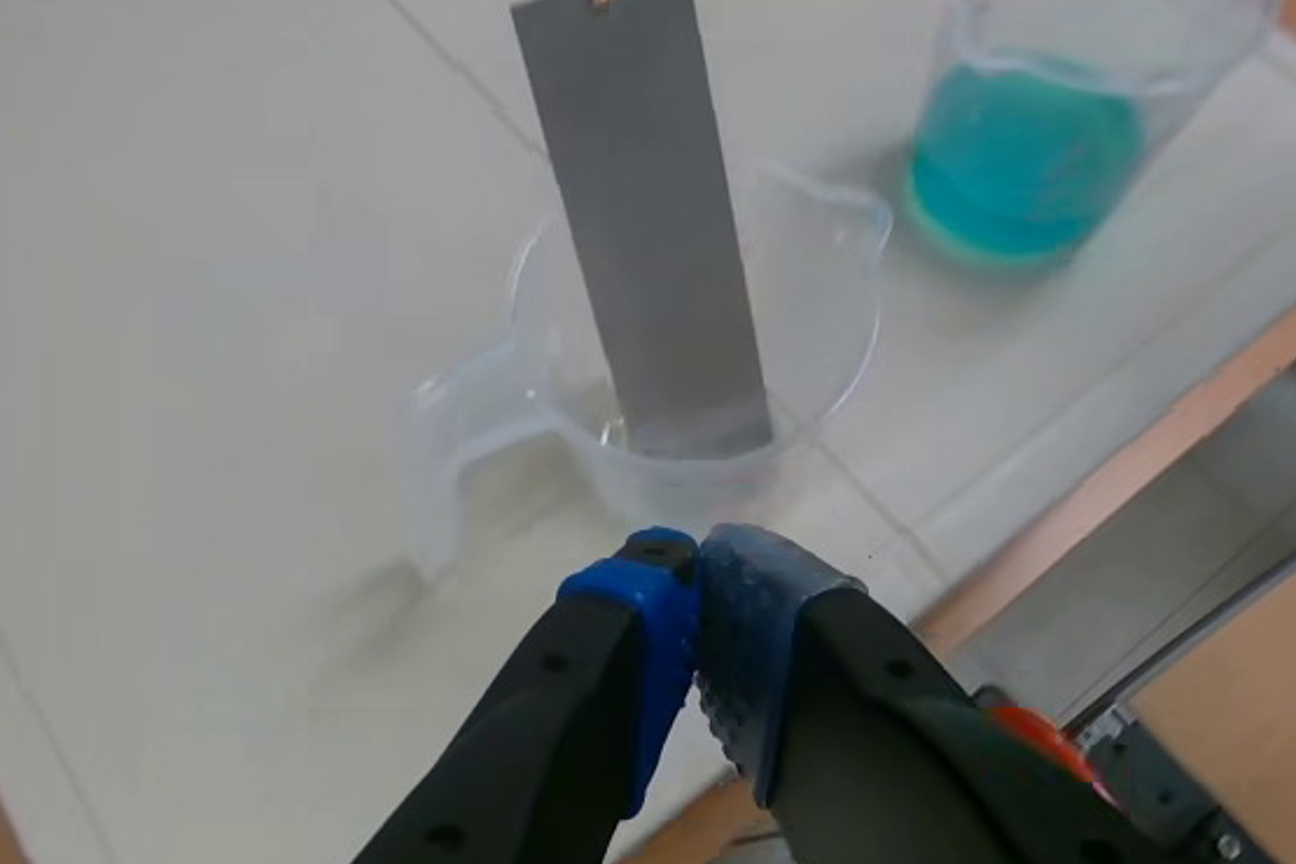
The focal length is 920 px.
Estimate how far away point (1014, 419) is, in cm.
31.3
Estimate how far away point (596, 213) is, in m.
0.243
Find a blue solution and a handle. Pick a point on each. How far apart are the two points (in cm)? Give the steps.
Blue solution: at (1023, 159), depth ~ 29.3 cm
Handle: at (475, 409), depth ~ 31.6 cm
Gap across the image ~ 19.6 cm
Depth gap = 31.6 - 29.3 = 2.3 cm
Straight-line distance = sqrt(gap across the image**2 + depth gap**2) = sqrt(19.6**2 + 2.3**2) = 19.7 cm
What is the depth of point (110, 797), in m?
0.266
